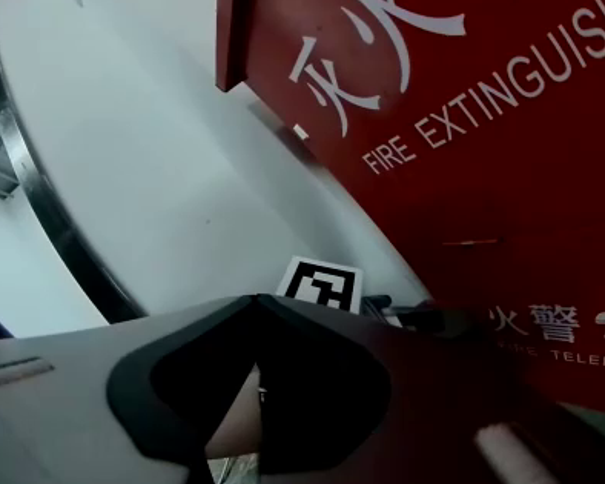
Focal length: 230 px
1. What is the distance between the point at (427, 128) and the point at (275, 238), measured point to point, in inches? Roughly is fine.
Somewhere around 15 in.
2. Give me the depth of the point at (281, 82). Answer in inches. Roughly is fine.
Estimated at 6 in.
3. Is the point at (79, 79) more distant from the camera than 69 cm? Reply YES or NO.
NO.
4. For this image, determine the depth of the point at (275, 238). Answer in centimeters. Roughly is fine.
Maybe 46 cm.
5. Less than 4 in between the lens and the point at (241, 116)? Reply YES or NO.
NO.
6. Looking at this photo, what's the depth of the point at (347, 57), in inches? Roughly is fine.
I'd say 4 in.
